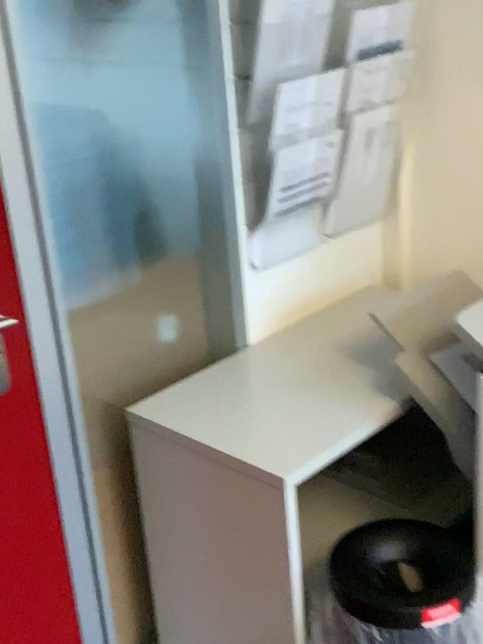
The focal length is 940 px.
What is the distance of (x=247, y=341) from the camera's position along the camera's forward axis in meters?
2.10

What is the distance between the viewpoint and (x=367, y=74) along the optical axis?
2.01 m

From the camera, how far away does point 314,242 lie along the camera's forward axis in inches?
83.0

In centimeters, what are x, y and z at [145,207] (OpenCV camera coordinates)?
(-28, -34, 276)

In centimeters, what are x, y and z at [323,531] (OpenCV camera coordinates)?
(17, 44, 199)

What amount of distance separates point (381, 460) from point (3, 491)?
36.9 inches

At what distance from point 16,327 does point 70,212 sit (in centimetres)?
38

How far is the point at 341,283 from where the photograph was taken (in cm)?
224

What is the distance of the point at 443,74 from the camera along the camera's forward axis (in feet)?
6.98

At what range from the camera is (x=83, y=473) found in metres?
1.80

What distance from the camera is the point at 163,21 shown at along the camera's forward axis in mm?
1836

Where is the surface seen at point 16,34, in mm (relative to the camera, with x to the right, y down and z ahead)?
(-352, -451, 1473)

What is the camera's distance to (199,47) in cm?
183

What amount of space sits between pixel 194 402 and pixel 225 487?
0.68 feet

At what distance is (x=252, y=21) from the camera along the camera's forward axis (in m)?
1.79
